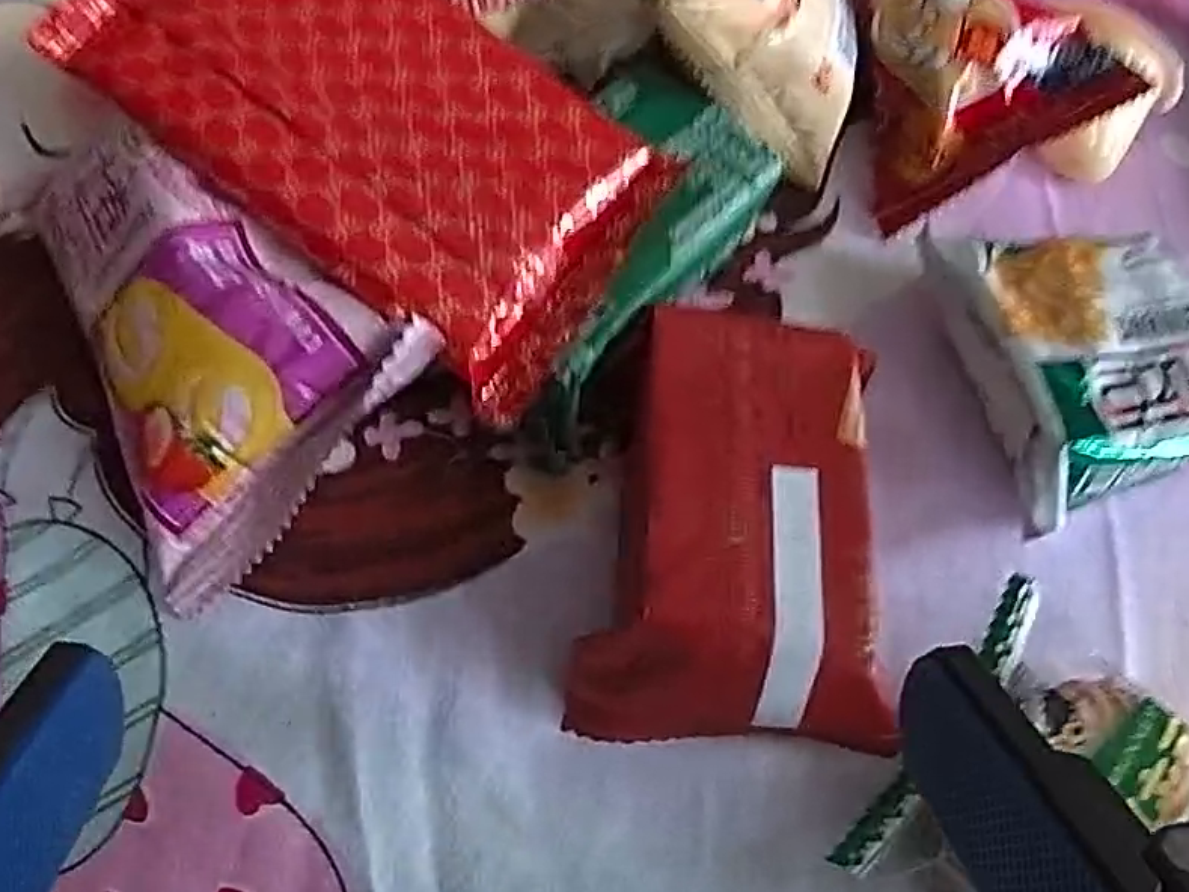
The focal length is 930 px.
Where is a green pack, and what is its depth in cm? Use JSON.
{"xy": [675, 229], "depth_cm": 19.9}
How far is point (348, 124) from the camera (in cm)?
18.6
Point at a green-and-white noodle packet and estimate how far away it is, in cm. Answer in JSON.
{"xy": [1097, 365], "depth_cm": 18.5}
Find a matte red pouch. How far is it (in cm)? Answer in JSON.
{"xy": [736, 531], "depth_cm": 17.2}
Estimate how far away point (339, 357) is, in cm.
17.5
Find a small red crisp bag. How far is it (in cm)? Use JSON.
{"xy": [977, 64], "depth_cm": 20.4}
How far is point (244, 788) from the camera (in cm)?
17.2
